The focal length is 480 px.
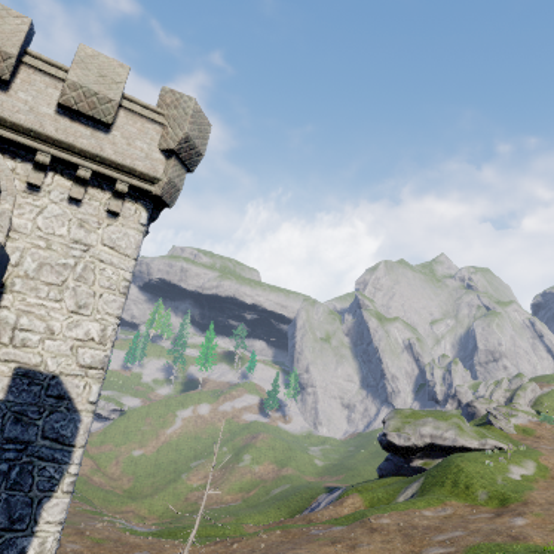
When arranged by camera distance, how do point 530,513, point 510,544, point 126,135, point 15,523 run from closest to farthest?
point 15,523 → point 126,135 → point 510,544 → point 530,513

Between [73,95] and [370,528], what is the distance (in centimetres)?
3046

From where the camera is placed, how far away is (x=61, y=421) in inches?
470

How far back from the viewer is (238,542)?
1261 inches

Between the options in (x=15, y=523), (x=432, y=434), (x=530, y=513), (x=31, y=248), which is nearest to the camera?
(x=15, y=523)

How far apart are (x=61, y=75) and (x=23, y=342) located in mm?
7016

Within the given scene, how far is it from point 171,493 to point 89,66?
77.7m

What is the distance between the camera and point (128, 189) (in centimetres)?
1370

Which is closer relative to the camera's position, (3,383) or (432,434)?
(3,383)

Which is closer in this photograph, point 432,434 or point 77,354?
point 77,354

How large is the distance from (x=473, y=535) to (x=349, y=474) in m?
52.1

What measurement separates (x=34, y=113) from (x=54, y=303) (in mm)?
4883

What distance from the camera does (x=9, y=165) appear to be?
12.3 meters

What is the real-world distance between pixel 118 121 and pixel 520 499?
37067mm

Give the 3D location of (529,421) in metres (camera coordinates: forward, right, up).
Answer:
(61.67, 33.48, -18.89)

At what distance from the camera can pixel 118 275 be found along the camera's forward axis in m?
13.2

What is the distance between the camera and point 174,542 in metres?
33.0

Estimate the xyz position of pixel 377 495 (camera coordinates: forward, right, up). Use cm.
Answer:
(4395, 941, -1995)

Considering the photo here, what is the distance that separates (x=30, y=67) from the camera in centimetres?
1252

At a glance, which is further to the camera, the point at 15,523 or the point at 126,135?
the point at 126,135

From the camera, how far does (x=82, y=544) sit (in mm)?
29857

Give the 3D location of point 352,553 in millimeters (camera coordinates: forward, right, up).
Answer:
(27362, 4384, -15619)

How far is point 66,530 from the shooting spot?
3214 centimetres
